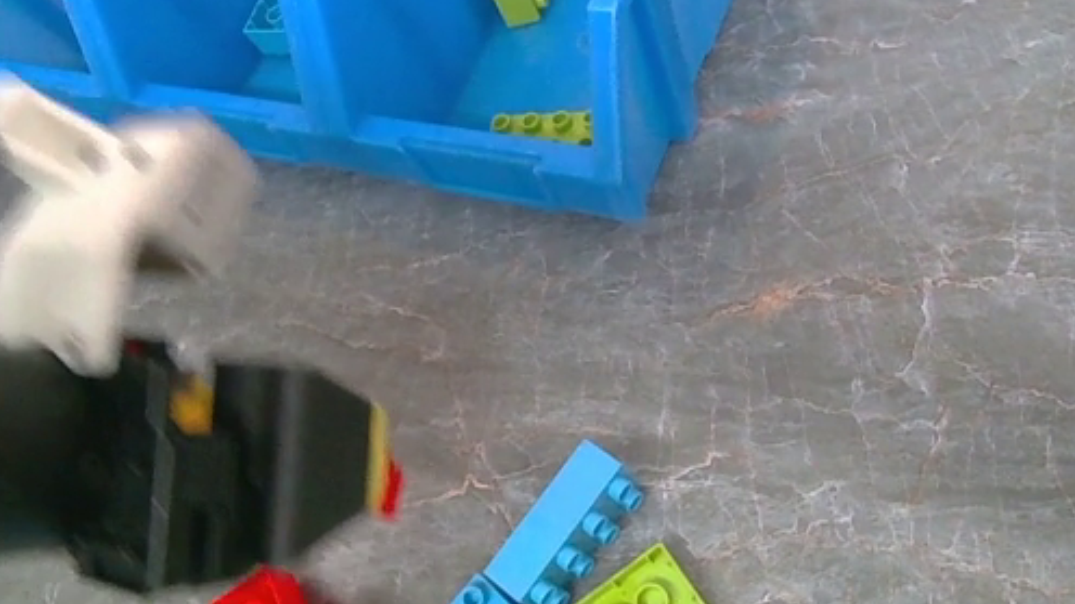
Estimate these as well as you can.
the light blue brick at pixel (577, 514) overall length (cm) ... 6
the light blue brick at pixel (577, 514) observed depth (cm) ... 32
